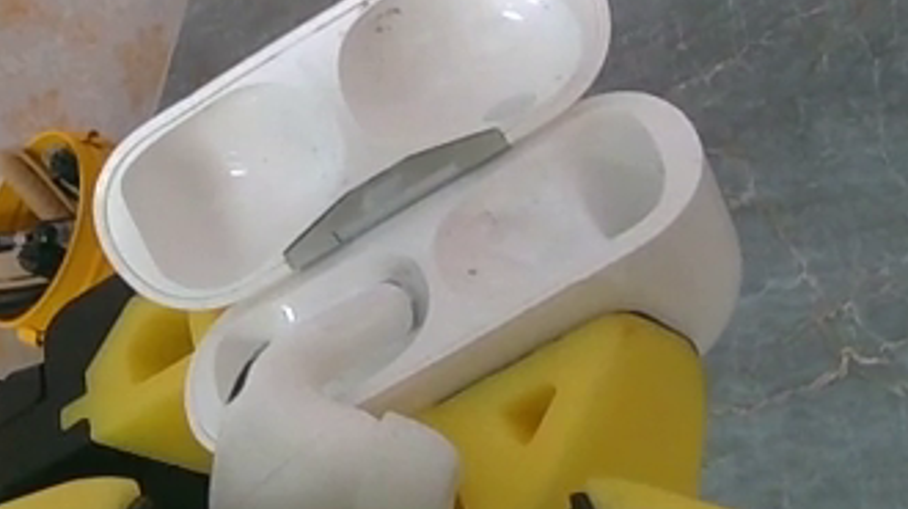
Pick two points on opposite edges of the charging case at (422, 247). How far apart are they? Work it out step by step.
True size ~ 5.8 cm
Edges: (189, 394), (660, 99)
Size in pixels = sqrt((660 - 189)**2 + (394 - 99)**2) = 556 px
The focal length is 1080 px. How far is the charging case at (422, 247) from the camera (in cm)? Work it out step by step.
Distance from the camera = focal length * true size / size in pixels = 1080 * 5.8 / 556 = 11.3 cm
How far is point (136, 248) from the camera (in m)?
0.115
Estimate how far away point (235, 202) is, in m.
0.119
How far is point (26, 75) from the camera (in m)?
0.701
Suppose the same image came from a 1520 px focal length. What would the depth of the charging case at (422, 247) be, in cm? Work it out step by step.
Distance from the camera = focal length * true size / size in pixels = 1520 * 5.8 / 556 = 15.9 cm
